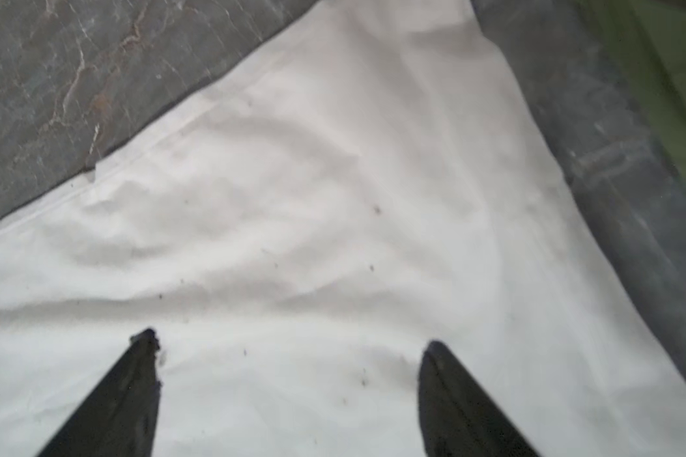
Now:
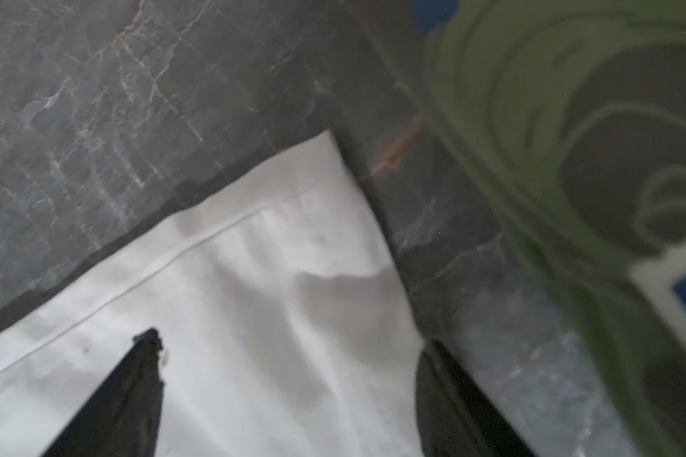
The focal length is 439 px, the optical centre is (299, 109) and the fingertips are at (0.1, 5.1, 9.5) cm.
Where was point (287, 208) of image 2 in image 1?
out of view
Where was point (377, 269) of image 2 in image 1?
[464, 19]
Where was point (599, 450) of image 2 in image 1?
[610, 119]
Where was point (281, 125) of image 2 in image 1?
out of view
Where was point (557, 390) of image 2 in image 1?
[584, 85]
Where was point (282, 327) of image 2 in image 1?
[397, 61]
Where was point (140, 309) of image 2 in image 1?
[292, 69]
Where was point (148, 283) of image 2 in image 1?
[299, 51]
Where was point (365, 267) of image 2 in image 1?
[456, 18]
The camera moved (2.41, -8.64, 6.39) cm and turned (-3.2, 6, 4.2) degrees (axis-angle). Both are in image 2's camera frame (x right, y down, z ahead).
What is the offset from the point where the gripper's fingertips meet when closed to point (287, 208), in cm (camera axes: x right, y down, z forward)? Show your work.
Match in image 1: out of view, so can't triangulate
Depth ≈ 12.5 cm
Right of the camera ≈ -0.3 cm
Down from the camera ≈ 2.6 cm
From the fingertips = (right, down, depth) - fingertips = (-0.3, 2.6, 12.5) - (0.1, 5.1, 9.5) = (-0.4, -2.5, 3.0) cm
Would closing now pinch that exact spot? no
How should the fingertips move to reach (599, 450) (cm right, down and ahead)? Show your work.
Match in image 1: (610, 119)
Lens distortion: small
Corrected for the turn = (610, 119) rotated by (3.2, -6, -4.2) degrees = (545, 75)
Disparity in y = 75 - 450 = -375 px
Pixels from centre = 75 - 109 = -34 px
Depth = (focal length × move down - pixels from centre × move ahead) / disparity = (439 × (-8.64) - (-34) × 6.39) / (-375) = (-3792.96 - (-217.26)) / (-375) = -3575.7 / (-375) = 9.5 cm
Right of the camera ≈ 6.5 cm
Down from the camera ≈ 6.9 cm
From the fingertips = (right, down, depth) - fingertips = (6.5, 6.9, 9.5) - (0.1, 5.1, 9.5) = (6.4, 1.8, 0.0) cm
Would closing now pinch that exact spot? no
